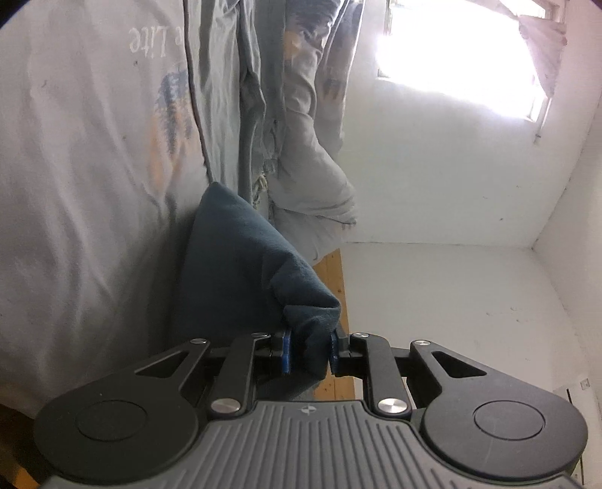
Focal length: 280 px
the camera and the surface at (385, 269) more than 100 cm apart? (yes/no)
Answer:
Yes
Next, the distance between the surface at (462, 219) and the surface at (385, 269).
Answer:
71.0 cm
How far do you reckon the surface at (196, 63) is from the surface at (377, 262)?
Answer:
176.1 cm
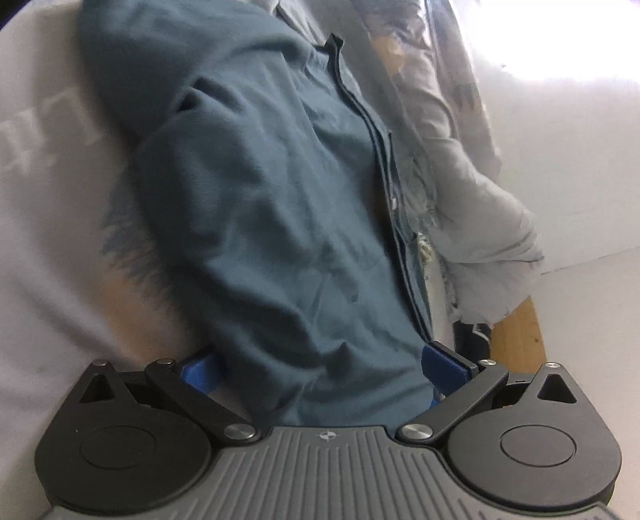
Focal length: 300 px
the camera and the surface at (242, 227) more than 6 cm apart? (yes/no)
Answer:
Yes
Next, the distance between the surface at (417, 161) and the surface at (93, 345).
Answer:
61.4 cm
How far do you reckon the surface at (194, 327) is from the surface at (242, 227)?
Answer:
4.8 cm
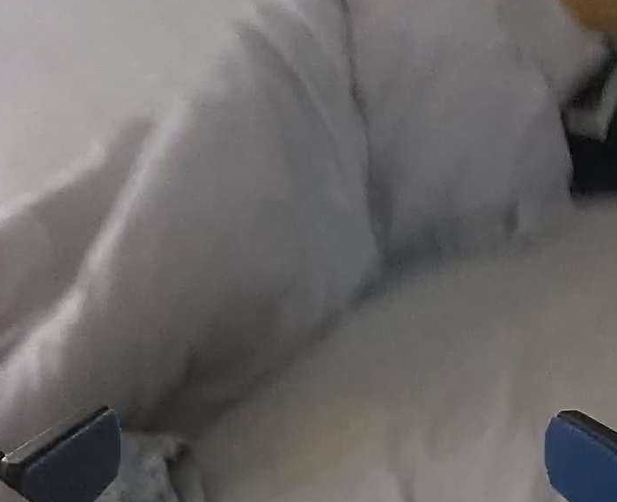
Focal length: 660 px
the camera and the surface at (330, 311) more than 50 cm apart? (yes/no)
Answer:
Yes
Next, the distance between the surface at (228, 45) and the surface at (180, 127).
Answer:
12.2 cm
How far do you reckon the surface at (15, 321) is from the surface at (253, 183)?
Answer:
34.1 cm
